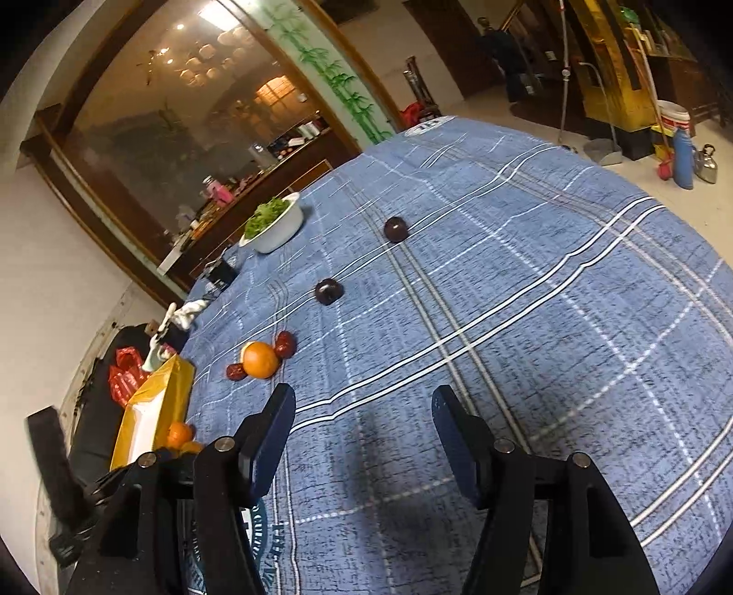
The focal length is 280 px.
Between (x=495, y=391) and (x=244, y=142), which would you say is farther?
(x=244, y=142)

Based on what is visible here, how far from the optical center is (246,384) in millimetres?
285

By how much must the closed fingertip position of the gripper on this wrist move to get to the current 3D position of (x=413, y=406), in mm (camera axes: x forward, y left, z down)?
(37, -31, 19)

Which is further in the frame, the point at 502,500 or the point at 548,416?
the point at 548,416

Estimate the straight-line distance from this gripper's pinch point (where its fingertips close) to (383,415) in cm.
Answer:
5.3

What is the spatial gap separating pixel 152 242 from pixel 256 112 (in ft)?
3.144

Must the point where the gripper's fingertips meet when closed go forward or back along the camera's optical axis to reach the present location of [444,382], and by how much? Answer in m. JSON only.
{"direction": "forward", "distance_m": 0.035}

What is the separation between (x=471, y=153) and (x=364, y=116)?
1.075m

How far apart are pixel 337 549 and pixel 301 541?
32mm

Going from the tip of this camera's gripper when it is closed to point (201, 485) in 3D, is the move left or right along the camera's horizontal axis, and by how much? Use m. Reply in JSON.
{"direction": "left", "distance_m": 0.043}

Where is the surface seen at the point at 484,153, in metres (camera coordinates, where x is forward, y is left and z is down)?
(0.306, -0.163, -0.219)

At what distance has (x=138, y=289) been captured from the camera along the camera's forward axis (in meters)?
1.553

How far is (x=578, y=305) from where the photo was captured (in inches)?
5.35

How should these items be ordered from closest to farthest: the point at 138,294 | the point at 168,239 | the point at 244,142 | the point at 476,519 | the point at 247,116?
1. the point at 476,519
2. the point at 247,116
3. the point at 244,142
4. the point at 168,239
5. the point at 138,294

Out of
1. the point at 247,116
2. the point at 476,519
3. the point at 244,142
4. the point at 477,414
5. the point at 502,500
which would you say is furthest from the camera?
the point at 244,142

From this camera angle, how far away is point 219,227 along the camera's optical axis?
1208 millimetres

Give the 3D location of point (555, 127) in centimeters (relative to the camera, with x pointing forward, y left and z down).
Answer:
(150.6, -159.6, -155.5)

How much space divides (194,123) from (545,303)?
5.450 feet

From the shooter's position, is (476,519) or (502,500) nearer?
(502,500)

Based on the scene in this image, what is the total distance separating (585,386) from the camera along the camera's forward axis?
0.109m

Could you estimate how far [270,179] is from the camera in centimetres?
111.2

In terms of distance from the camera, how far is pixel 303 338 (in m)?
0.278

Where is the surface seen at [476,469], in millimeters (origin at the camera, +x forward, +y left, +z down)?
(67, -32, 44)

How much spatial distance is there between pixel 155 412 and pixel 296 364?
0.377 meters

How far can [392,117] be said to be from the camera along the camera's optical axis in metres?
1.069

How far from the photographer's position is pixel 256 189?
1.130 meters

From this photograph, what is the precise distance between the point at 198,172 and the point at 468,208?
1.567 m
